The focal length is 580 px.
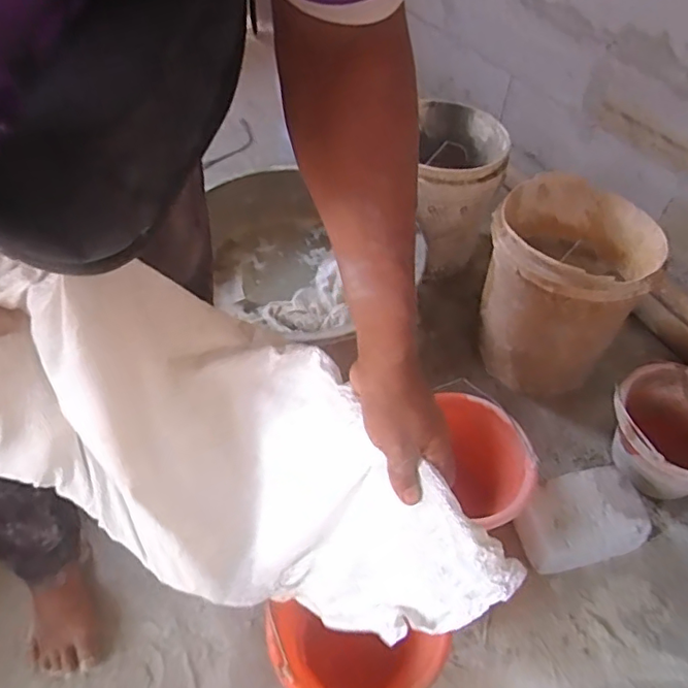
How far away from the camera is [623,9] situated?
1.229 metres

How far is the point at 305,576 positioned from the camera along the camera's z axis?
25.09 inches

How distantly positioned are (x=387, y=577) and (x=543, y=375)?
692 millimetres

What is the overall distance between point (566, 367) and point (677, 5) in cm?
75.3

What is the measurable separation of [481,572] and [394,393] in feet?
0.466

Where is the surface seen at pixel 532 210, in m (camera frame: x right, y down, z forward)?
(0.372, -0.261, 1.119)

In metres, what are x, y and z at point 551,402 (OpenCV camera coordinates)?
(0.414, 0.117, 1.143)

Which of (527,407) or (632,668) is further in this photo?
(527,407)

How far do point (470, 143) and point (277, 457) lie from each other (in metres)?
0.984

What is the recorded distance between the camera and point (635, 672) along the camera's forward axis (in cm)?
81.2

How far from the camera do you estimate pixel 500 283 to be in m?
1.034

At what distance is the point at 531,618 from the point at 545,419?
370 mm

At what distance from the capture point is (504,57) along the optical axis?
153.7 cm

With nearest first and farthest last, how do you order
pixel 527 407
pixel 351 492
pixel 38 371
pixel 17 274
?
pixel 17 274
pixel 38 371
pixel 351 492
pixel 527 407

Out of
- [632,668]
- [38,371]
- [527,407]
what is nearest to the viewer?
[38,371]

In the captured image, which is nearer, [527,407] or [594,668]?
[594,668]

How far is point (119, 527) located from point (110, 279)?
0.953 feet

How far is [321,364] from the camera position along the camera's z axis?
19.83 inches

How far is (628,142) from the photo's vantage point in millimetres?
1334

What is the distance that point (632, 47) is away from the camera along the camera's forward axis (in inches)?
49.02

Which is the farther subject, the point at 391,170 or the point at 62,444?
the point at 62,444

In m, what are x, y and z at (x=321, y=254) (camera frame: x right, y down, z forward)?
(-0.048, -0.197, 1.261)

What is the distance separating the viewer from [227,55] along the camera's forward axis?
0.960 feet
